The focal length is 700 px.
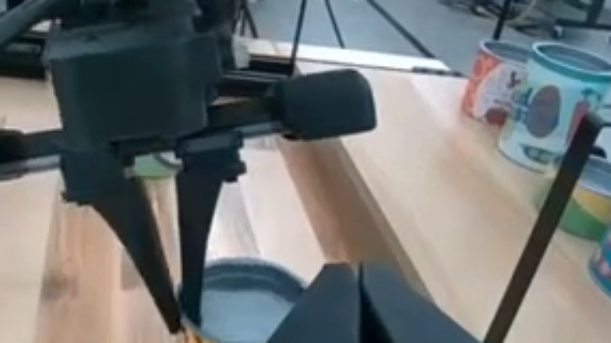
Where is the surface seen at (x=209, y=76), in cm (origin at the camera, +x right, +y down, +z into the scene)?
(-3.4, -3.4, 24.5)

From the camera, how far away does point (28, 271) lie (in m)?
0.393

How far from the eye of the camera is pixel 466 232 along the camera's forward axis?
0.444m

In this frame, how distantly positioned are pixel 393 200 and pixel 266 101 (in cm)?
17.8

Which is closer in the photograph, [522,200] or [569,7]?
[522,200]

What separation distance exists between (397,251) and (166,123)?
0.711 ft

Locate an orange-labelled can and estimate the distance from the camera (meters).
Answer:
(226, 337), 0.307 meters

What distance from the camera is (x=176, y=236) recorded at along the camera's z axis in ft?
1.465

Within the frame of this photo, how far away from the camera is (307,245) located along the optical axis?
0.474 metres

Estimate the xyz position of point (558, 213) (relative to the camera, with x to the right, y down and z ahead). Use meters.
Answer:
(0.101, 0.017, 0.279)

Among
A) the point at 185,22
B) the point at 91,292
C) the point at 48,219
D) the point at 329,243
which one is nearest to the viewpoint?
the point at 185,22

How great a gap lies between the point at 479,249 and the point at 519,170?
0.136m

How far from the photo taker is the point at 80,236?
1.413 ft

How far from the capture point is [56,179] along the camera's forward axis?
48.4 centimetres

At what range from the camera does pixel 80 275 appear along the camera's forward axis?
0.398 metres

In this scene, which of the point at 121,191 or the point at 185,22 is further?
the point at 121,191

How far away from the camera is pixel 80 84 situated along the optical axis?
23.6cm

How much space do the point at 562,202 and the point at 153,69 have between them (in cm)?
16.7
